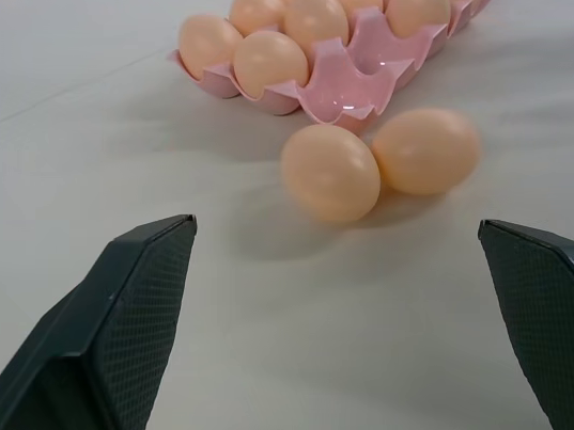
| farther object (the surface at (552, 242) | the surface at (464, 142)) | surface at (464, 142) |
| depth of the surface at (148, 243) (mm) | 77 |
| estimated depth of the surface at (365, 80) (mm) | 236 |
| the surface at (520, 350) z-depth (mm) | 84 |
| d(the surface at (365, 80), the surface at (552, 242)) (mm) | 182 |
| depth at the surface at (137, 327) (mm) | 70 |
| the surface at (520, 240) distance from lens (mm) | 83 |
